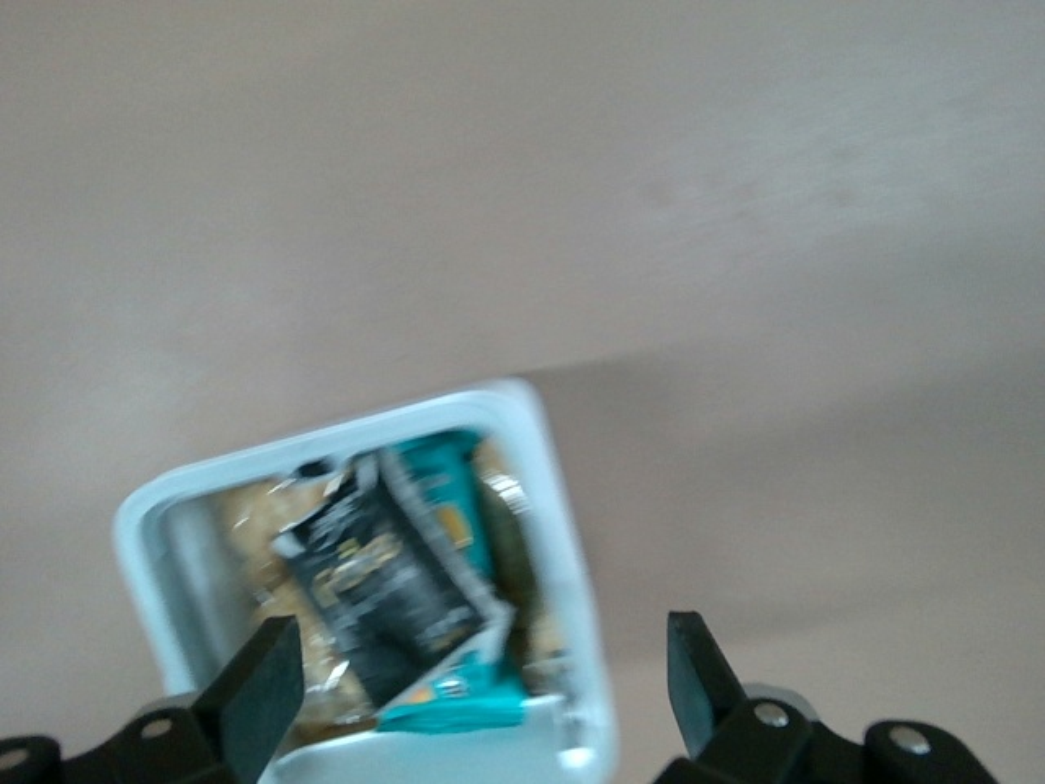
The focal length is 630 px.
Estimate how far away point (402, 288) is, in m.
0.321
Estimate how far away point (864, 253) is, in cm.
30.3
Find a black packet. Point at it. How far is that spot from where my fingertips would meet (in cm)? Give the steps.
Where the fingertips would meet: pixel (485, 624), depth ≈ 16.4 cm
Black packet: pixel (382, 596), depth ≈ 21.1 cm
Ahead = object depth − fingertip depth = 21.1 − 16.4 = 4.7 cm
Right of the fingertips ≈ -3.7 cm
Down from the fingertips ≈ 0.8 cm
Total distance = √(ahead² + right² + down²) = √(4.7² + (-3.7)² + 0.8²) = 6.0 cm
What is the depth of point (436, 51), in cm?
30.7
